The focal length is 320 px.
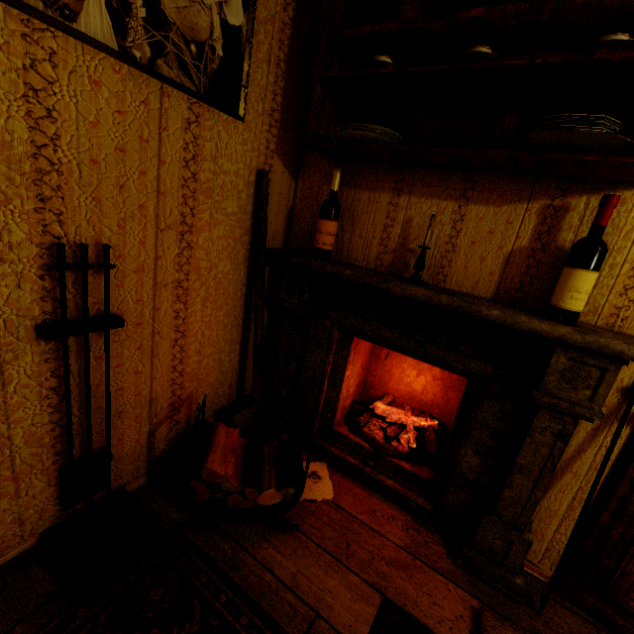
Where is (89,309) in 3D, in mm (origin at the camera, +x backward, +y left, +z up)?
(-1162, 833, 27)

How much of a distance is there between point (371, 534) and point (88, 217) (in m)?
1.84

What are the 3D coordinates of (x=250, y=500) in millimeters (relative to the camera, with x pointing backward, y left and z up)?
(-1480, 312, -858)

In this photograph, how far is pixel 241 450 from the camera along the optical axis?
1.69 meters

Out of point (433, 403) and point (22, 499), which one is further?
point (433, 403)

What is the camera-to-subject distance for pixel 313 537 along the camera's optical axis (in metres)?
1.52

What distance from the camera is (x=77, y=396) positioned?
1.22 m

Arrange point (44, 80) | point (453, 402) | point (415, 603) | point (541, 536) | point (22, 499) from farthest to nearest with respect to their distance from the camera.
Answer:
point (453, 402), point (541, 536), point (415, 603), point (22, 499), point (44, 80)

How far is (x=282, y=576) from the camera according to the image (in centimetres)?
133

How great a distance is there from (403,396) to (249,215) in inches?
63.3

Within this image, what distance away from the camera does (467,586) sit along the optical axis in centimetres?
143

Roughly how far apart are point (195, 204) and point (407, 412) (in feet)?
5.95

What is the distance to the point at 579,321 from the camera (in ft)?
4.28

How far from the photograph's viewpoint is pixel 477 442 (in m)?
1.53

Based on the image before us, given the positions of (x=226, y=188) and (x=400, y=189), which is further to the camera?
(x=400, y=189)

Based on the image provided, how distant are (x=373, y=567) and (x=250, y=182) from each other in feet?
6.30

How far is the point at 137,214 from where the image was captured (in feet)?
3.94

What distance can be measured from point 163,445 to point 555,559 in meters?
1.98

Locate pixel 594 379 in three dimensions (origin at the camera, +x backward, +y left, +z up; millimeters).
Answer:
(-1172, -1027, -233)

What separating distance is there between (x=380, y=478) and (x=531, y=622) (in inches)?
32.0

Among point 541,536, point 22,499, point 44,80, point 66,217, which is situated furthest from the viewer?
point 541,536

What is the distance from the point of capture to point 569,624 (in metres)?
1.35

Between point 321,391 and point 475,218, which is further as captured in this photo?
point 321,391
